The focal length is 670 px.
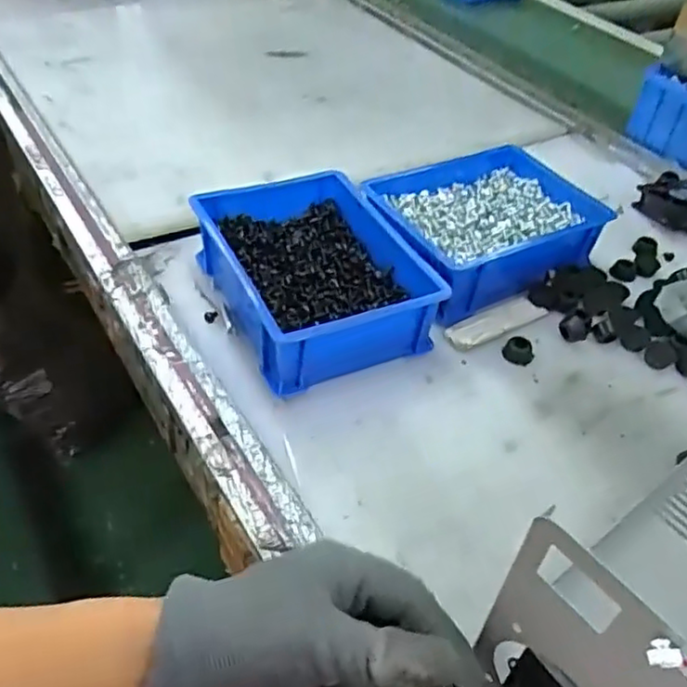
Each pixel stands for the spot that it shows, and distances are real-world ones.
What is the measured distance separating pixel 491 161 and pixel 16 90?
57.0 cm

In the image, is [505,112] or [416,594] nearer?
[416,594]

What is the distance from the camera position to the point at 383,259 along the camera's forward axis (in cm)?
56.9

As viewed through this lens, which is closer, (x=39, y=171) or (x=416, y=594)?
(x=416, y=594)

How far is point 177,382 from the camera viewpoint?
1.640ft

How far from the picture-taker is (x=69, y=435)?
130.8 cm

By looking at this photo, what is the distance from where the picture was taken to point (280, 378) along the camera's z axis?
19.18 inches

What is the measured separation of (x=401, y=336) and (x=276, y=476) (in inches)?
5.83

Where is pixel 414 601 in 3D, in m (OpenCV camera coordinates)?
(0.033, 0.119, 0.307)

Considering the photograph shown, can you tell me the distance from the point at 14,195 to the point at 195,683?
176.9 centimetres

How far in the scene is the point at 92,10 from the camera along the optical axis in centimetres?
101.2

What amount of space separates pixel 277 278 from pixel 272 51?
1.769 feet

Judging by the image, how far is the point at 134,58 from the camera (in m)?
0.908

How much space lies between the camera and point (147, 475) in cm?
133.3

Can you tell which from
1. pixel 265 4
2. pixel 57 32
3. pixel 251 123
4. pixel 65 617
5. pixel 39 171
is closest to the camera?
pixel 65 617

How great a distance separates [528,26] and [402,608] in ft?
3.782

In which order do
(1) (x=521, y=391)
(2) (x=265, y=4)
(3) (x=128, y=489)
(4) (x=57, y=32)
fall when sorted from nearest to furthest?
(1) (x=521, y=391) → (4) (x=57, y=32) → (2) (x=265, y=4) → (3) (x=128, y=489)

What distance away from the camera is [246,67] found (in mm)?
900

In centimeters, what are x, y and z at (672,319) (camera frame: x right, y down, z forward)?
(27.5, -2.0, 55.8)

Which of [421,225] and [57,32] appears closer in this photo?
[421,225]

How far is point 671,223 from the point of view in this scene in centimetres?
69.0

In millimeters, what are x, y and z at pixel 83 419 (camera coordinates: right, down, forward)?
(-548, 159, 1402)

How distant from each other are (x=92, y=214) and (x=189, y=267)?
0.422 feet
